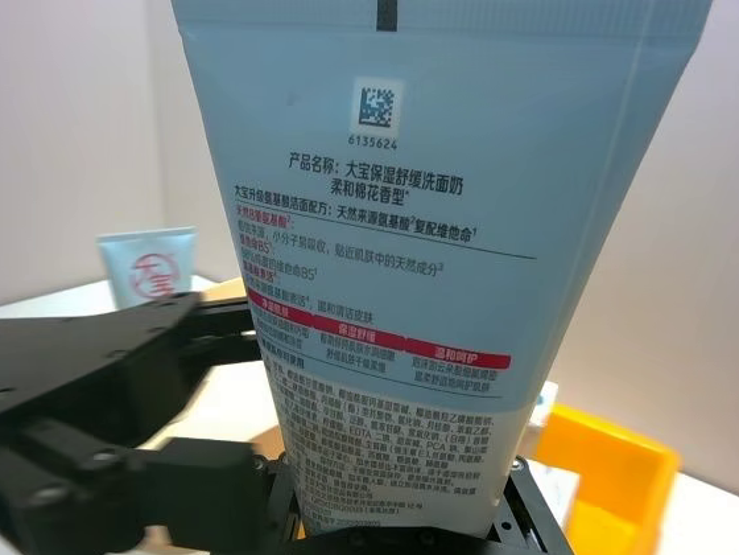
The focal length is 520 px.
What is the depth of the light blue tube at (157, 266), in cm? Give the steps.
Real size ≈ 6.9 cm
Endpoints: (107, 272), (192, 263)
Size in the image = √((192 − 107)² + (272 − 263)²) = 85 px
Distance from the camera = focal length × real size ÷ size in the image = 520 × 6.9 ÷ 85 = 42.2 cm
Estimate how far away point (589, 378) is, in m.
0.483
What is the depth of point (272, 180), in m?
0.089
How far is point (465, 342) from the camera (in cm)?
9.0
